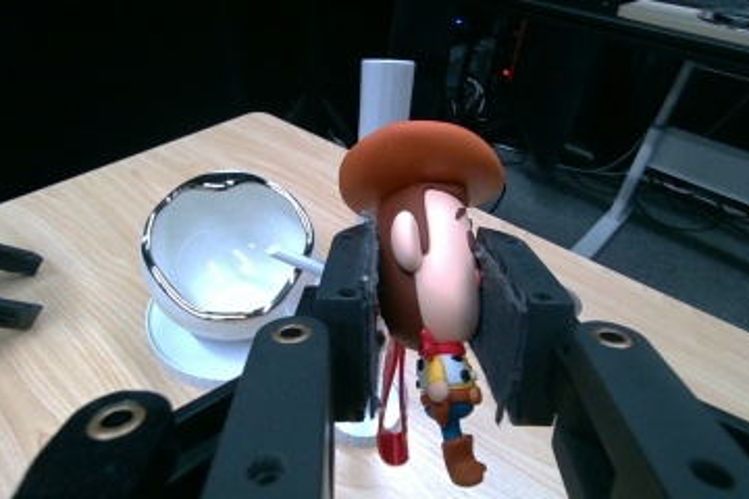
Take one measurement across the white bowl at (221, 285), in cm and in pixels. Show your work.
True span ≈ 12.7 cm
Edge pixels: (224, 171), (231, 339)
Span in pixels = √((231 − 224)² + (339 − 171)²) = 168 px
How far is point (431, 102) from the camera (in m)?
1.585
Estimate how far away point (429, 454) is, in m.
0.321
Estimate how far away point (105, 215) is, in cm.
50.8
